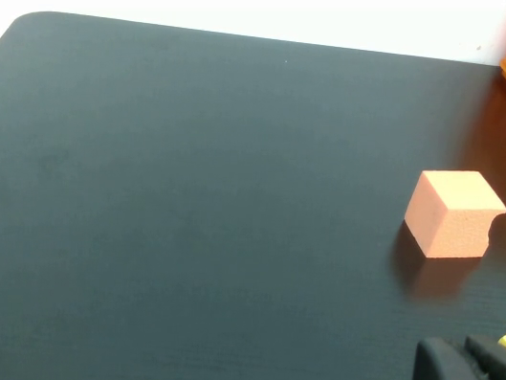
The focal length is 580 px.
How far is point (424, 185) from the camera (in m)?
0.347
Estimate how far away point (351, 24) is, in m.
0.567
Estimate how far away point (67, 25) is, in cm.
54.6
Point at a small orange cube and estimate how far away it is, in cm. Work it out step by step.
Position in the image: (454, 206)
Edges: (406, 214), (497, 214)
Size in the image = 497 - 406 = 91 px
Real size ≈ 5.4 cm
Depth = focal length × real size / size in the image = 580 × 5.4 / 91 = 34.4 cm
